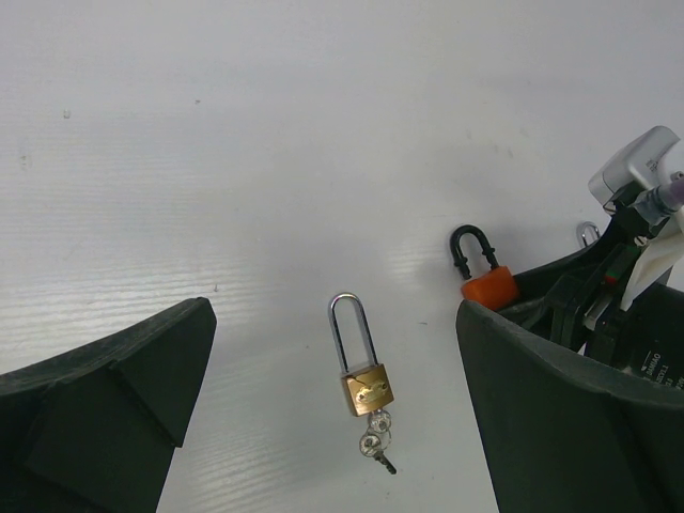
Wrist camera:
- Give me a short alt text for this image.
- Wrist-camera view of a white surface with a long-shackle padlock and a cluster of other items off to the right, framed by two dark gripper fingers.
- Can you tell how far the brass padlock at pixel (x=367, y=387) is from the camera? (Unit: meters) Roughly is fine.
- 0.28 metres.
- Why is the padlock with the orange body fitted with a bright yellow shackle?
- Its shackle is actually black, not yellow.
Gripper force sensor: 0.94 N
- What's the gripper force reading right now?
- The gripper force sensor reads 0.94 N.
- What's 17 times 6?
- 17 times 6 is 102.
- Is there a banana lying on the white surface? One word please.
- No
- Camera distance of the surface at (x=16, y=182)? (Unit: meters) Roughly is fine.
- 0.23 metres.
- How far into the scene is the surface at (x=648, y=308), counting from the camera? (Unit: meters) Roughly is fine.
- 0.22 metres.
